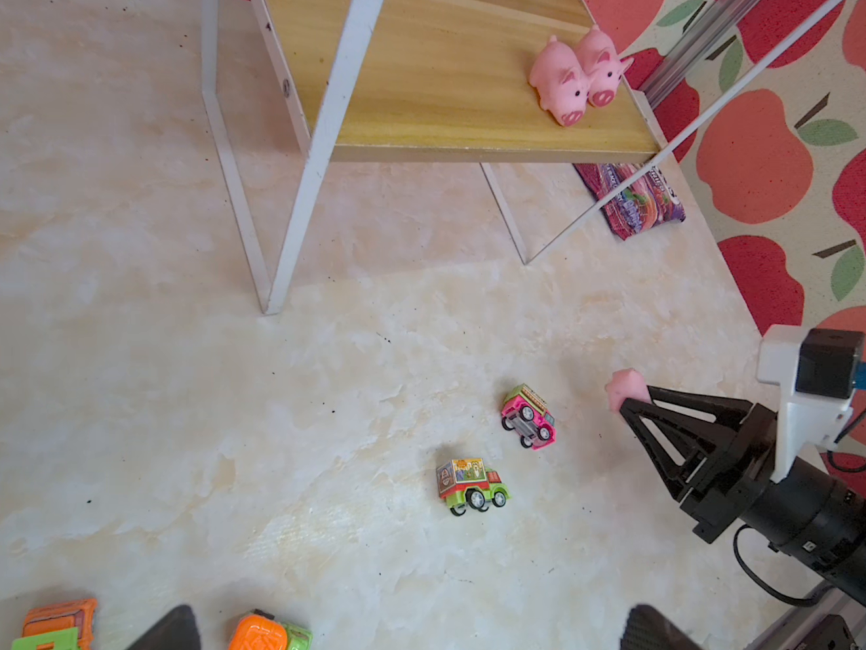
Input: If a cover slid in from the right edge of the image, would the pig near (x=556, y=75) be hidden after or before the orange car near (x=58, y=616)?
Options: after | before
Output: before
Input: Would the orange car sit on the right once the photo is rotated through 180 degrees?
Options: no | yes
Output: yes
